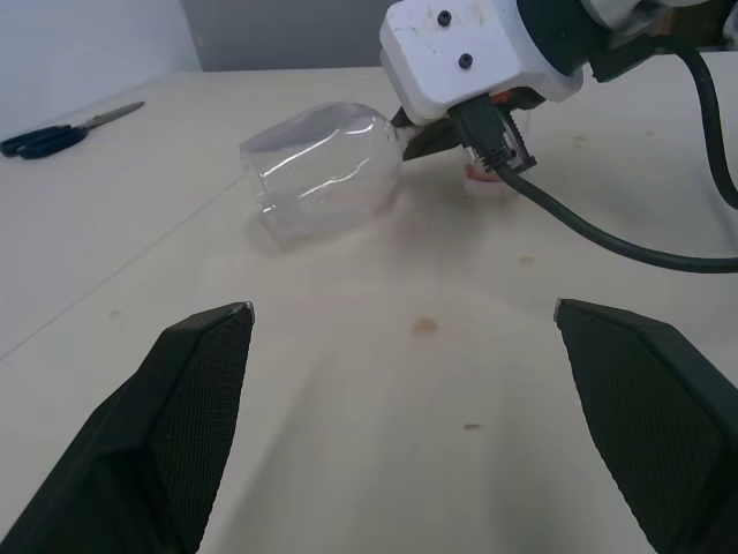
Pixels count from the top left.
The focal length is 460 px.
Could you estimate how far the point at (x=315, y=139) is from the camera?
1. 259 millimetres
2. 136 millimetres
1.
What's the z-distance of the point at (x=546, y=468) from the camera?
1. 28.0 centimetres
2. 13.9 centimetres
2.
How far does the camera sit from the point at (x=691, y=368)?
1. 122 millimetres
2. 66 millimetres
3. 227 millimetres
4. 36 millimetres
2.
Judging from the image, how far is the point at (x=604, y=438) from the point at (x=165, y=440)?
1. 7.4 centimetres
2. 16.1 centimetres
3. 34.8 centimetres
1.
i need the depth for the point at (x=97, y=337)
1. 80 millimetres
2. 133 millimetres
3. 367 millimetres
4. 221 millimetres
4.
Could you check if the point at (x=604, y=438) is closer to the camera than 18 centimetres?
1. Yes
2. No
1.
